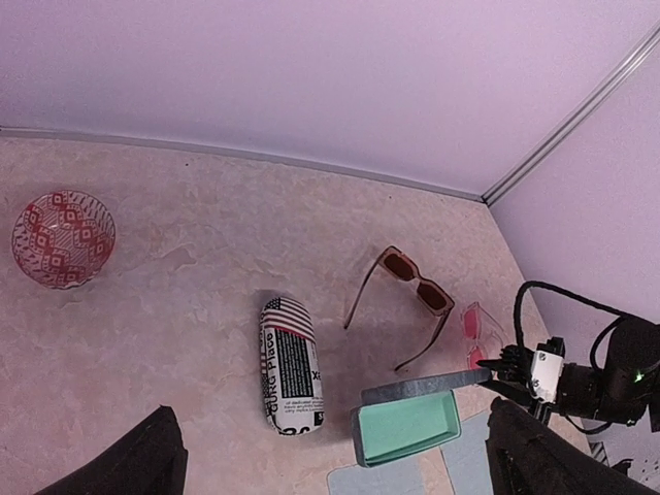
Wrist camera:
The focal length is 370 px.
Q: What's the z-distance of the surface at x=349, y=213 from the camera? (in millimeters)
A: Estimated at 620 mm.
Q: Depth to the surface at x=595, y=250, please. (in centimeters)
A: 71.0 cm from the camera.
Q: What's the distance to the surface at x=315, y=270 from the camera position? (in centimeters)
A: That's 51.5 cm.
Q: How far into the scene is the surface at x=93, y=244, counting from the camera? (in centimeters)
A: Estimated at 35.5 cm.
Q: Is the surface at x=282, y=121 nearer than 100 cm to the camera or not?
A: yes
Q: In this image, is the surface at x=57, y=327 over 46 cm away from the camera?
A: no
